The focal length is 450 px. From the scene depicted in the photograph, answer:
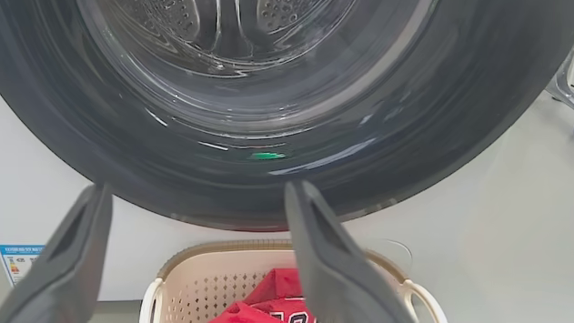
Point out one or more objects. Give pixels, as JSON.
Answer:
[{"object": "basket", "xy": [192, 271]}]

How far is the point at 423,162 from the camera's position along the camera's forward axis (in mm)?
430

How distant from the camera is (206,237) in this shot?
20.59 inches

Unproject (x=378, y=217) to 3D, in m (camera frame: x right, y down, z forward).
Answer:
(0.104, 0.066, 0.551)

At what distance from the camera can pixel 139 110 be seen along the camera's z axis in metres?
0.416

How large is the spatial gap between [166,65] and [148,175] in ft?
0.370

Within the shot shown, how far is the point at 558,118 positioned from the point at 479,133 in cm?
96.3

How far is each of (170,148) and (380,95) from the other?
0.204 meters

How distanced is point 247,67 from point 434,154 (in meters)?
0.190

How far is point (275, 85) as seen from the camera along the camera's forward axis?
0.452 m

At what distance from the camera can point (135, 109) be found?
0.415 m

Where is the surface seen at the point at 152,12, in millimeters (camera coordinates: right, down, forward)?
(-129, -146, 416)

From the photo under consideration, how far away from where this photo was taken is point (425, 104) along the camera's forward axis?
419 millimetres

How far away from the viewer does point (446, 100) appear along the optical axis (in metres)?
0.413

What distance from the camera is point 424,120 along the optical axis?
0.423m
